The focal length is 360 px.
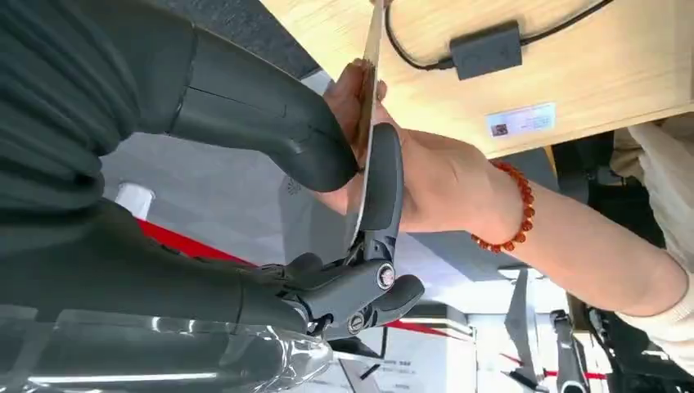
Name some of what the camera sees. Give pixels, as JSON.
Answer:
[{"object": "light wooden table", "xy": [573, 74]}, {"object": "thin pale card", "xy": [370, 107]}]

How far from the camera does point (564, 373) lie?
144.8cm

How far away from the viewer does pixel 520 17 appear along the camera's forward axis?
36.6 cm

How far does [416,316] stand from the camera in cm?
537.3

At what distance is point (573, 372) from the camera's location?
4.695 feet

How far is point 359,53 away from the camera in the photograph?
16.65 inches

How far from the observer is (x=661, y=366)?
915 mm
